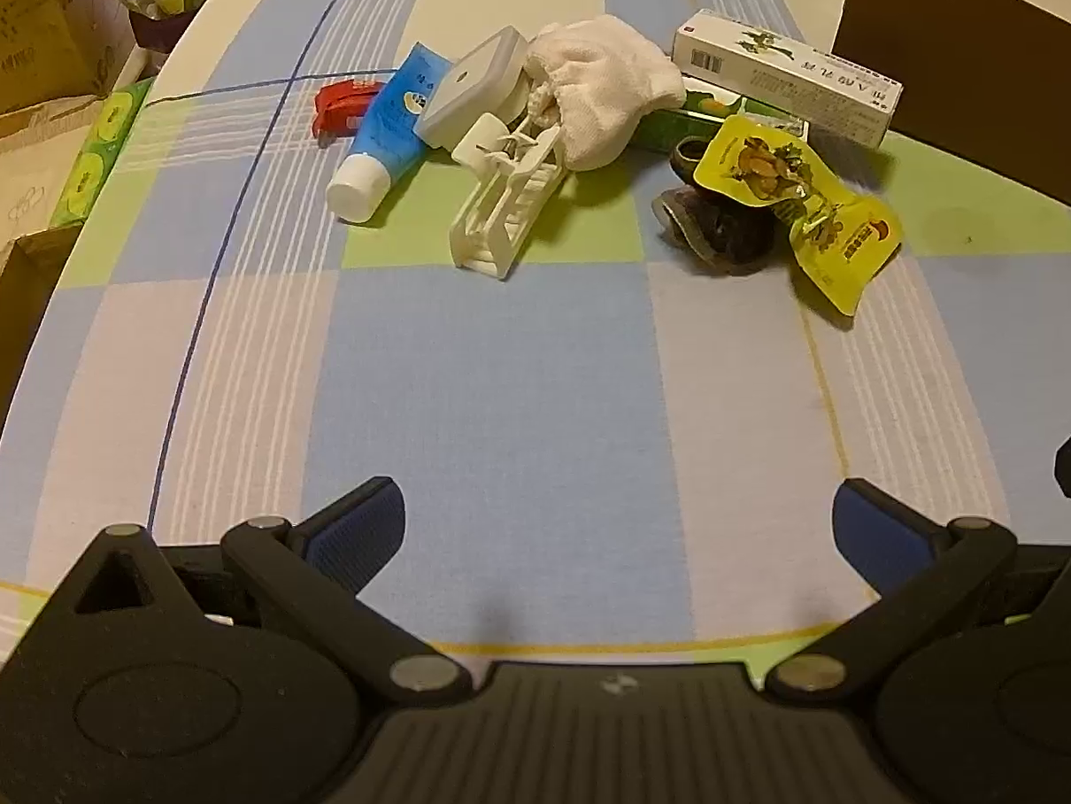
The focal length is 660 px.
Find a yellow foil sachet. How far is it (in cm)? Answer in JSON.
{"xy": [846, 233], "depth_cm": 31.7}
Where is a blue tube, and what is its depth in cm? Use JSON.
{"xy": [383, 150], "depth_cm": 31.5}
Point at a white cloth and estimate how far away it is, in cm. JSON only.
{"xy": [600, 69], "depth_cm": 30.0}
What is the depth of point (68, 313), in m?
0.272
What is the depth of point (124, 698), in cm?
4.4
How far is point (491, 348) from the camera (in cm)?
28.0
